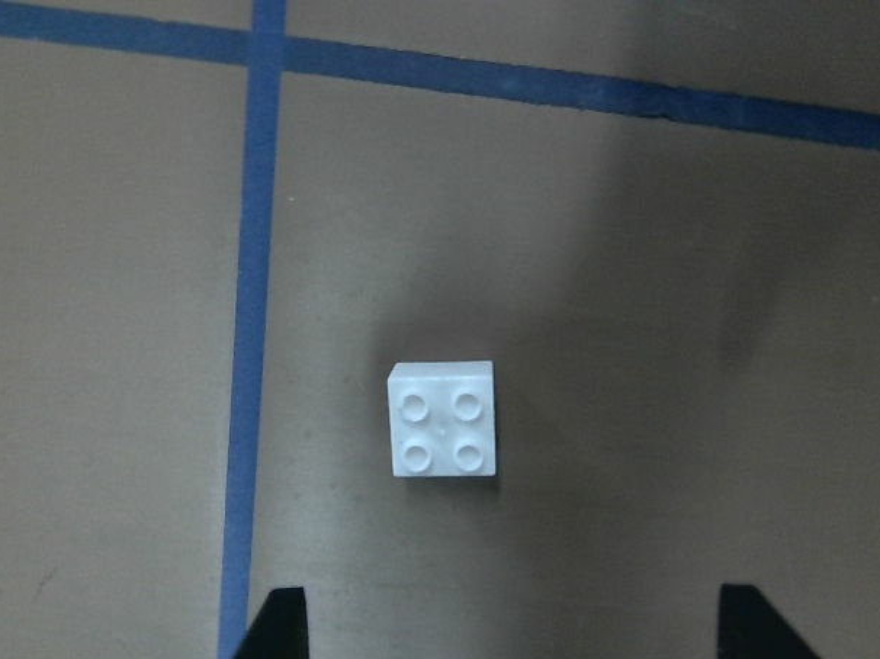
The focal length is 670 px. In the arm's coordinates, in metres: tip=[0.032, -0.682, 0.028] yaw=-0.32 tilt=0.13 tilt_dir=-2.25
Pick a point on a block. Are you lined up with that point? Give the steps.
Block: at (442, 407)
Going straight down, the gripper lands at: (512, 514)
Offset right in the picture: about -0.019 m
Offset up in the picture: about 0.035 m
Picture right, in the arm's axes = (cos(yaw), sin(yaw)) = (cos(-0.32), sin(-0.32)) = (0.949, -0.315)
Picture up, in the arm's axes = (-sin(yaw), cos(yaw)) = (0.315, 0.949)
Move = offset right * picture right + offset up * picture up = -0.019 * (0.949, -0.315) + 0.035 * (0.315, 0.949) = (-0.007, 0.039) m
Goal = tip + move = (0.032, -0.682) + (-0.007, 0.039) = (0.025, -0.643) m
Distance to move = sqrt((-0.007)^2 + 0.039^2) = 0.040 m
Lined up (within 0.02 m)? 0.040 >= 0.02, so no
